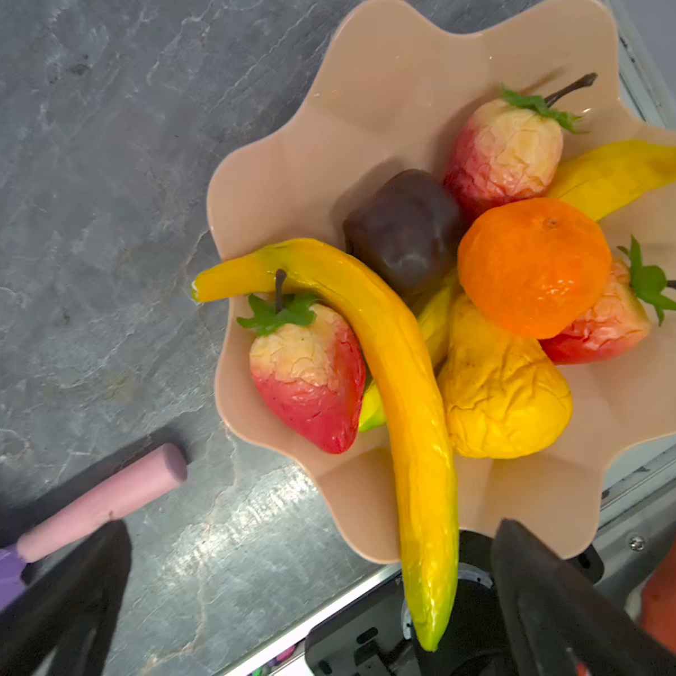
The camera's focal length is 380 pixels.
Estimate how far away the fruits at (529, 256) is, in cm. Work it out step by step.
Actual span ~ 5.7 cm
Edges: (493, 209), (577, 317)
Apparent span = sqrt((577 - 493)**2 + (317 - 209)**2) = 137 px
Depth = focal length * actual span / apparent span = 380 * 5.7 / 137 = 15.8 cm
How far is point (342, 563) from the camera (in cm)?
25.9
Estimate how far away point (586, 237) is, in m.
0.159
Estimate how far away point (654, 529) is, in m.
0.255
